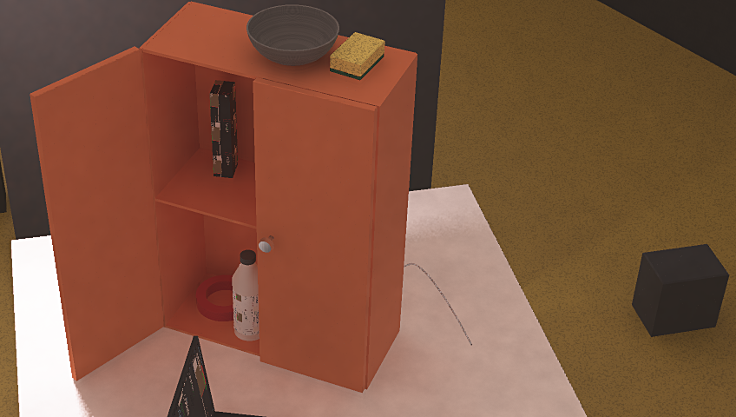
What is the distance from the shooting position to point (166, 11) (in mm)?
2843

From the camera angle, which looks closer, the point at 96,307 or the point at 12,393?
the point at 96,307

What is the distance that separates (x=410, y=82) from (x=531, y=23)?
3.132 metres

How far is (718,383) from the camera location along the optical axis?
11.892 feet

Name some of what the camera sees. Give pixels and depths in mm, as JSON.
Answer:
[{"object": "box", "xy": [224, 129], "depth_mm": 2350}, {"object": "bottle", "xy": [246, 297], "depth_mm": 2455}]

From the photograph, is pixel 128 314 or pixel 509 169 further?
pixel 509 169

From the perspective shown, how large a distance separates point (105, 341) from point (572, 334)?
1.718 meters

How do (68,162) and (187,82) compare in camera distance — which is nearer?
(68,162)

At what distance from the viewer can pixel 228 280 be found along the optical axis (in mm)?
2628

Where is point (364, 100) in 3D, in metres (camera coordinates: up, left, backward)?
(0.172, 0.006, -2.066)

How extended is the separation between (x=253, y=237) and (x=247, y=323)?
18.2 centimetres

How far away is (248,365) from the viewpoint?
247.9 cm

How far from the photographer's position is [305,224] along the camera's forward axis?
2.236 meters

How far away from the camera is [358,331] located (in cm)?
233.8

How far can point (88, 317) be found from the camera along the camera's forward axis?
7.784ft

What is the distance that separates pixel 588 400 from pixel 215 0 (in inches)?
60.33

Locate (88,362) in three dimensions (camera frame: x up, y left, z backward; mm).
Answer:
(-289, 525, -2427)

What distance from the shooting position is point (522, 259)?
4.029m
